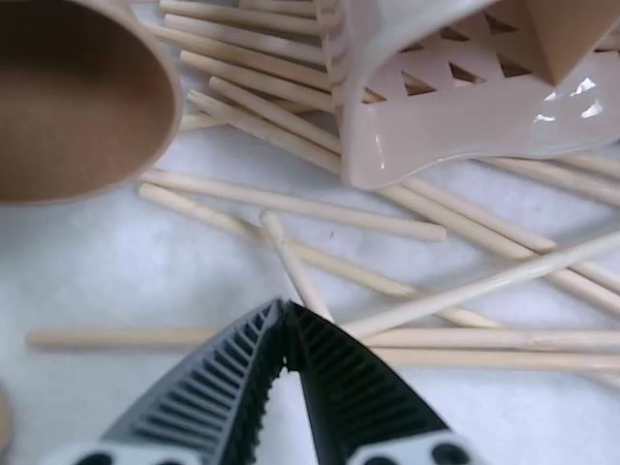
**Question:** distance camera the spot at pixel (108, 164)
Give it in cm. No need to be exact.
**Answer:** Looks like 13 cm.

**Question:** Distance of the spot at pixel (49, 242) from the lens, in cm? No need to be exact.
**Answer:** 14 cm from the camera.

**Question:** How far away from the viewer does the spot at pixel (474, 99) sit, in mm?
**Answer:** The spot at pixel (474, 99) sits about 135 mm away.

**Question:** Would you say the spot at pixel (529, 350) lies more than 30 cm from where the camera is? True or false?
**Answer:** false

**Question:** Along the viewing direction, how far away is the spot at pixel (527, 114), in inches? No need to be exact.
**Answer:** Roughly 5 in from the viewpoint.

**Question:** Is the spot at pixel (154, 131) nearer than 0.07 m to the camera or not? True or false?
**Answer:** false

